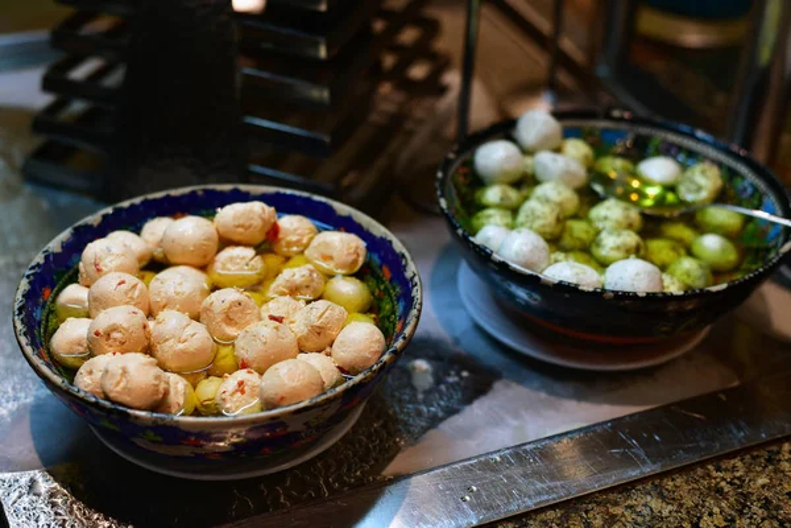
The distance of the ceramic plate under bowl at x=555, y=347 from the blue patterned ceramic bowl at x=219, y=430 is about 28.7 cm.
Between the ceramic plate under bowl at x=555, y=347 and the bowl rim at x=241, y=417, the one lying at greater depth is the ceramic plate under bowl.
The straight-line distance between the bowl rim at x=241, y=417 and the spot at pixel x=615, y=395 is 30.0 cm.
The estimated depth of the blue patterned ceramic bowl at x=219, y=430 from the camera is 67.2 cm.
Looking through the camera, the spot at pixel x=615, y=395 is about 83.6 cm away.
